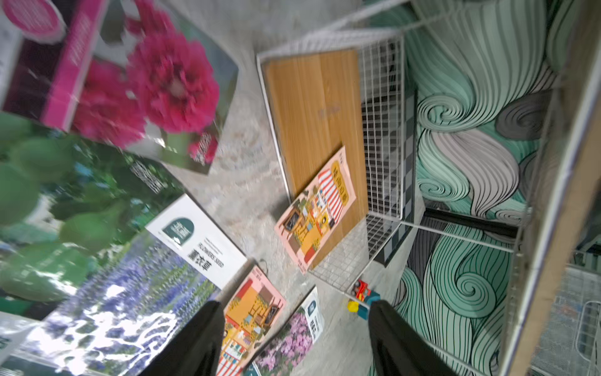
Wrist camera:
What's the z-distance of the point at (x=475, y=101) from the camera? -> Its depth is about 43.5 cm.
Is the point at (x=235, y=133) farther from the camera than the point at (x=432, y=117)? -> no
Could you work out the distance between the point at (x=235, y=133) and the point at (x=91, y=138)? -> About 11.7 cm.
Find the distance between the point at (x=91, y=138) and the camera. -> Approximately 15.5 cm.
Tell me the distance from the camera to the point at (x=116, y=199). -> 17.0 cm from the camera.
hey which is further back, the point at (x=438, y=285) or the point at (x=128, y=28) -> The point at (x=438, y=285) is more distant.
how far is the point at (x=128, y=28) from the point at (x=438, y=285) in real life -> About 96.0 cm, straight-line.
how far between the point at (x=432, y=117) and the point at (x=475, y=101) -> Straight line: 8.6 cm.
